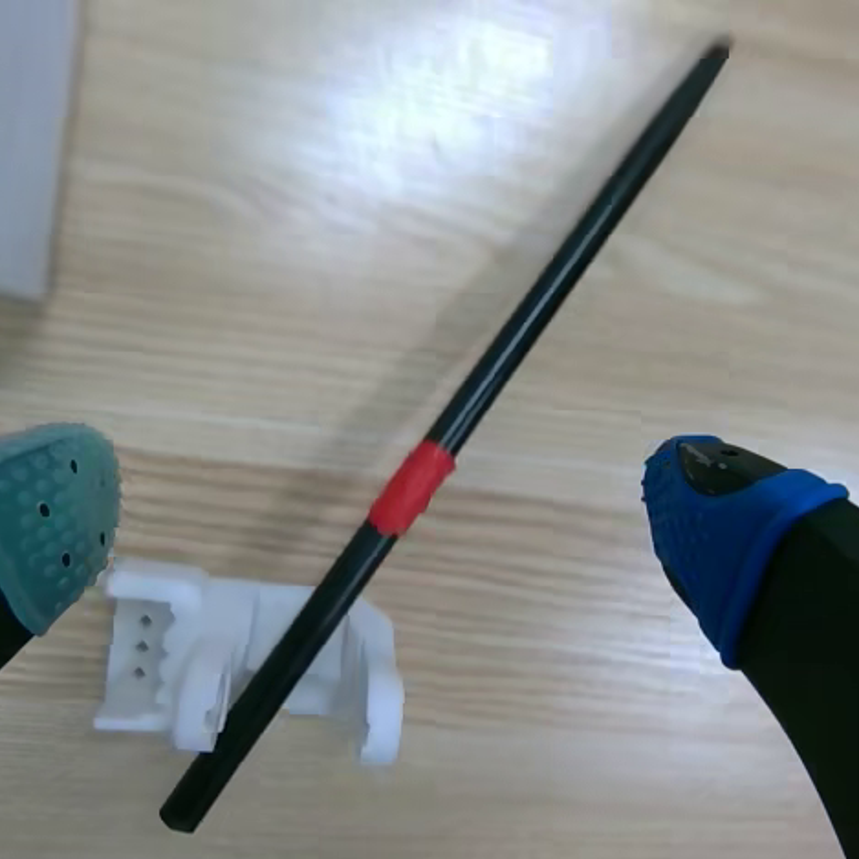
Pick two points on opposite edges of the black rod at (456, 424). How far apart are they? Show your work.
Real span ~ 31.2 cm
Opposite edges: (172, 829), (727, 39)
Span in the image = sqrt((727 - 172)**2 + (829 - 39)**2) = 965 px
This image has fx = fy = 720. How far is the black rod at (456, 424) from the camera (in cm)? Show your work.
Distance = focal length * real span / span in the image = 720 * 31.2 / 965 = 23.3 cm
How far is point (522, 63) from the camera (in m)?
0.242
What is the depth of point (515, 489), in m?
0.250
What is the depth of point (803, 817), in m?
0.280
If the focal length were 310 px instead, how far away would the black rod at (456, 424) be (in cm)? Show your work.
Distance = focal length * real span / span in the image = 310 * 31.2 / 965 = 10.0 cm
